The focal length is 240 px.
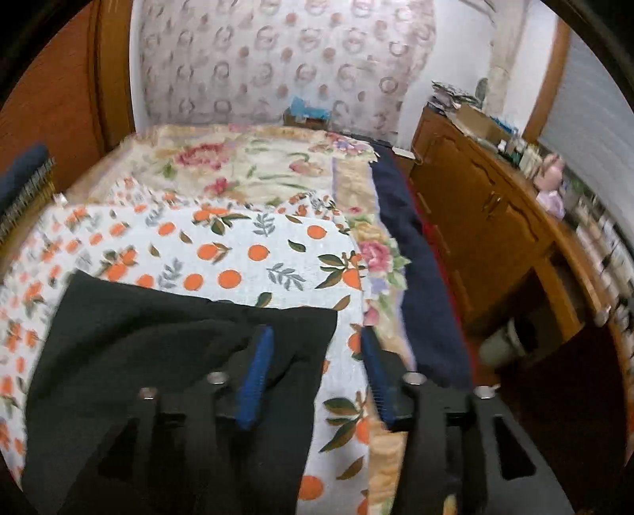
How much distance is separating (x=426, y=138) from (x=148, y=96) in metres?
2.175

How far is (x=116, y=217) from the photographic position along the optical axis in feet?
0.841

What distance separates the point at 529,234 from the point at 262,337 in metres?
1.086

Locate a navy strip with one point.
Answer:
(420, 277)

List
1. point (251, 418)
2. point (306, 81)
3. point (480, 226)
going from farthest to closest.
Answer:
1. point (306, 81)
2. point (480, 226)
3. point (251, 418)

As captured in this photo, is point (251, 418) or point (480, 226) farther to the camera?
point (480, 226)

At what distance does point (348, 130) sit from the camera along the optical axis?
1.608 meters

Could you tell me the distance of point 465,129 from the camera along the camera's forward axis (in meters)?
1.132

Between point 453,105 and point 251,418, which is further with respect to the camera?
point 453,105

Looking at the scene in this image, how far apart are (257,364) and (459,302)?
1.294 metres

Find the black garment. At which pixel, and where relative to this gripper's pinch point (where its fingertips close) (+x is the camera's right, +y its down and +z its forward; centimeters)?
[159, 349], offset (-11.3, 1.9, 1.1)

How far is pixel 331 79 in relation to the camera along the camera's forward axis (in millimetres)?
1324

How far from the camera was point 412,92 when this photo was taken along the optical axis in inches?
53.14

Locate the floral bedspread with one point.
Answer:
(258, 166)

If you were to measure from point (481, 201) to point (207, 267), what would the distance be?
4.114 ft

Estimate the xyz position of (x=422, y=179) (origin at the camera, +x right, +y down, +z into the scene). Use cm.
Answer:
(72.1, -62.9, 154.3)

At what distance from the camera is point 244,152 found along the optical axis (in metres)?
0.871

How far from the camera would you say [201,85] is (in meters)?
1.279

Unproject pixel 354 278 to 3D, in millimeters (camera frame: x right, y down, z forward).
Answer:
(34, 9, 238)

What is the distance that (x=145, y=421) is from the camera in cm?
4.6
